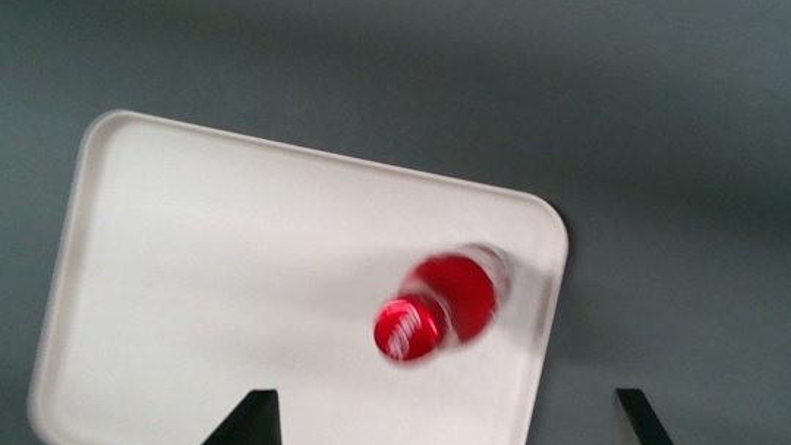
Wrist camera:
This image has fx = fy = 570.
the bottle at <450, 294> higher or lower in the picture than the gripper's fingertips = higher
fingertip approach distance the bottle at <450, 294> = 0.13 m
